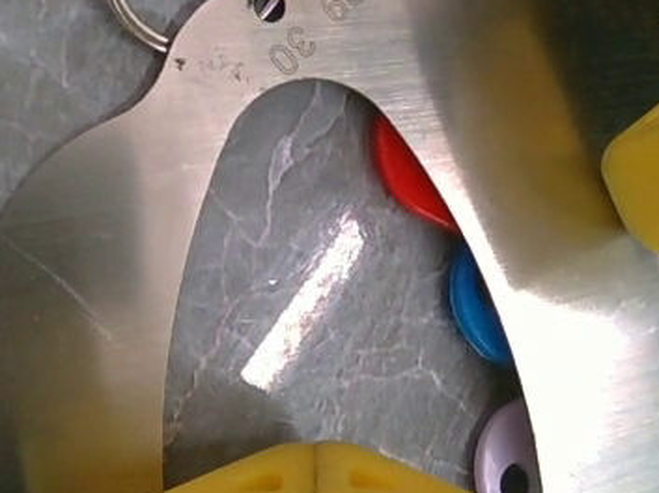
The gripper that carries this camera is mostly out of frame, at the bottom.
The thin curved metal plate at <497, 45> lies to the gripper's right.
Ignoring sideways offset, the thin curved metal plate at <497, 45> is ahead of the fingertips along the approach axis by 36 millimeters.
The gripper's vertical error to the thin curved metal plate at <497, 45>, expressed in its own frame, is 47 millimeters up.
